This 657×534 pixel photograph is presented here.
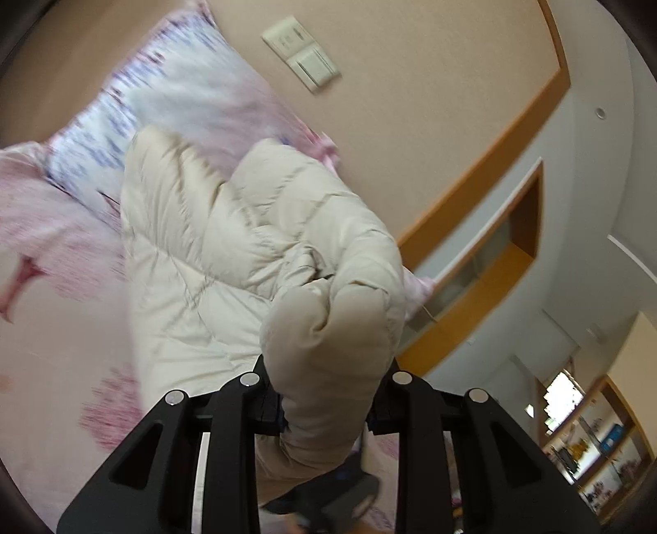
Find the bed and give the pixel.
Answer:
(49, 349)

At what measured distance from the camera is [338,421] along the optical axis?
6.9 cm

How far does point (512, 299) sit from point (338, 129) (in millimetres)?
2479

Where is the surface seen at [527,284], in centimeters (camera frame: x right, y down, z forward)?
(213.4, 20.3, 207.5)

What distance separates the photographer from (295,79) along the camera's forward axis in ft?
1.442

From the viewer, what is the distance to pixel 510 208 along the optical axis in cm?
101.7

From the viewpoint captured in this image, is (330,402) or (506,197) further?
(506,197)

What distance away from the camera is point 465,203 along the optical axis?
0.869 m

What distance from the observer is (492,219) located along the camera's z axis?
1011mm

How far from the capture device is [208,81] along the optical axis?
30.4 cm

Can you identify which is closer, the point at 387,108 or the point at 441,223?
the point at 387,108

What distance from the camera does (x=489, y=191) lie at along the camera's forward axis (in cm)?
89.6

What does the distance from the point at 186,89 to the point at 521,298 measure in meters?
3.135

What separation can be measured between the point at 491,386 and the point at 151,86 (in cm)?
475.0

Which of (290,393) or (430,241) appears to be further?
(430,241)

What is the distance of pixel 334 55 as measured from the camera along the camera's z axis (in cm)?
43.2

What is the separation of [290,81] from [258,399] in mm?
576

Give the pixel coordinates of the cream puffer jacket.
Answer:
(246, 246)

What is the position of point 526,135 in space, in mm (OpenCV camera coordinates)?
(976, -640, 822)
